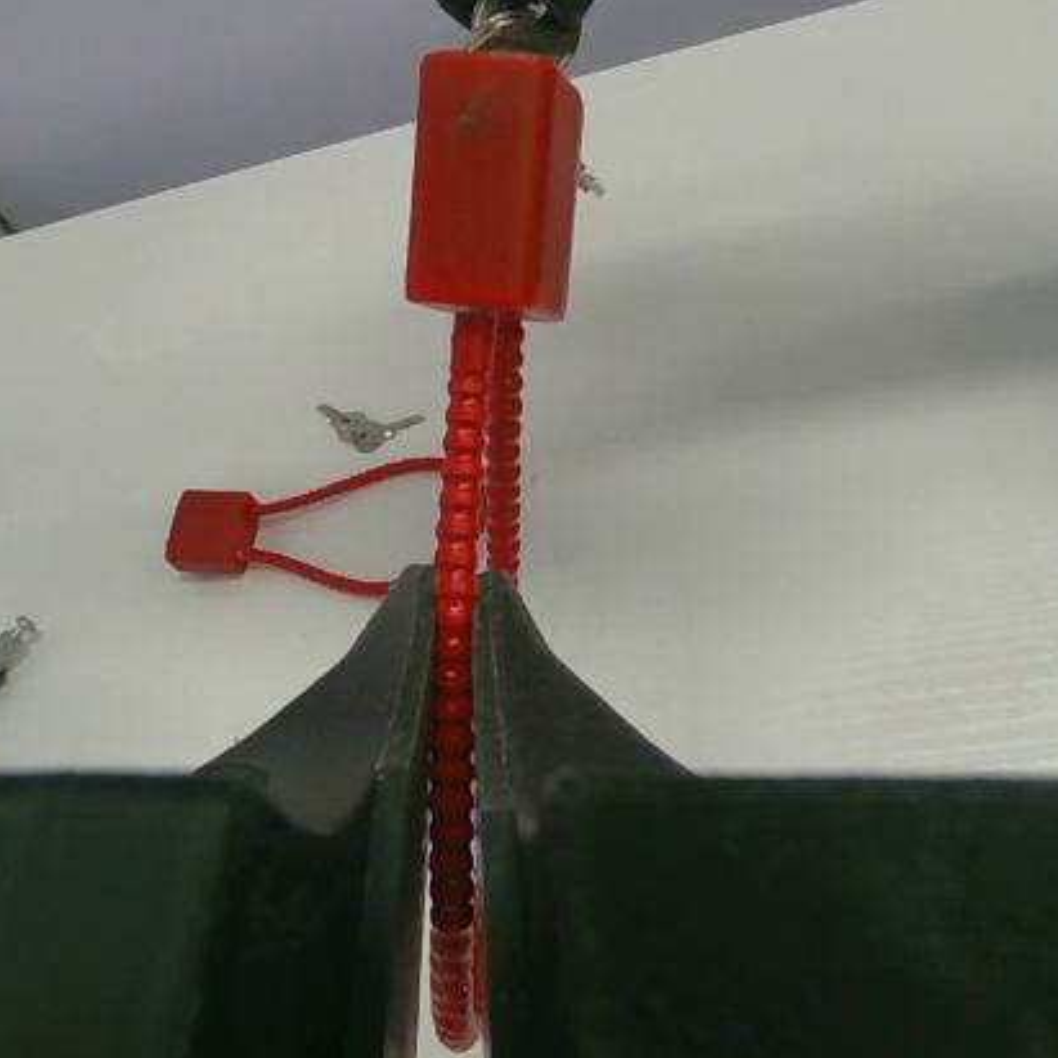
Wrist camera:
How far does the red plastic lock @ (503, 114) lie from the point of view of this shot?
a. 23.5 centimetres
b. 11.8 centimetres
b
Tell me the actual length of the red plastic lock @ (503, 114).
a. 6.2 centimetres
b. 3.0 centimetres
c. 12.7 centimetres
b
